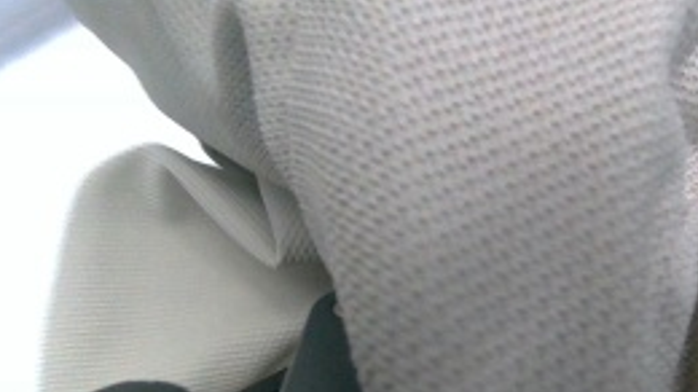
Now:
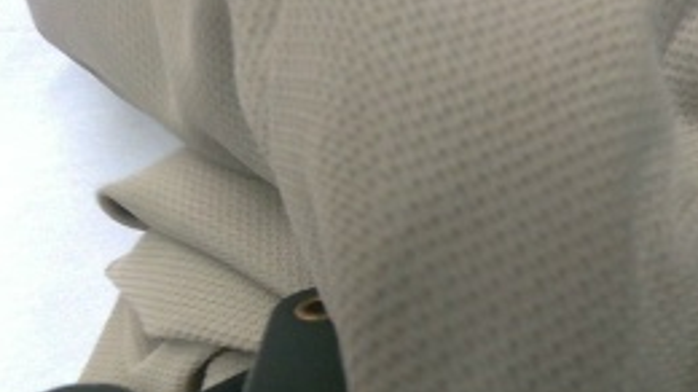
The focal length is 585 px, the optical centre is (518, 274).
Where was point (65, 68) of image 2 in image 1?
out of view
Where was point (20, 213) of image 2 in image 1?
out of view
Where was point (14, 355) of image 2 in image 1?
out of view
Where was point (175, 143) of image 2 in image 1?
out of view
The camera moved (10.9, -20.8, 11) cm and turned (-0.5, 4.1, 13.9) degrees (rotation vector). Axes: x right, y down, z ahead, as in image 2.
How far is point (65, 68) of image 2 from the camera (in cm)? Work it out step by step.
Same point in image 1: out of view, so can't triangulate
Depth by eye: about 12.1 cm
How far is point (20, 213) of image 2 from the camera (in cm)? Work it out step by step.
Same point in image 1: out of view, so can't triangulate
Depth by eye: about 11.4 cm
